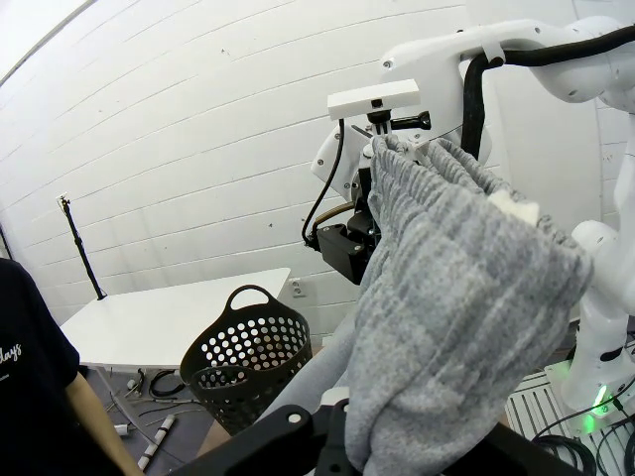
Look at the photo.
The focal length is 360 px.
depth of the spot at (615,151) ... 132.1 cm
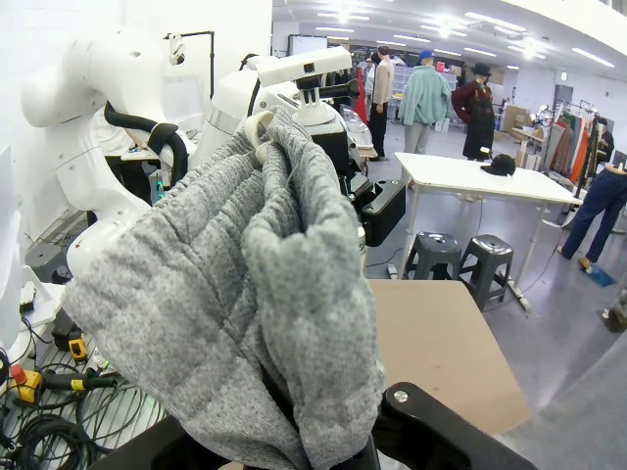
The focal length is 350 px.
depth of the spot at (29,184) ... 221.8 cm
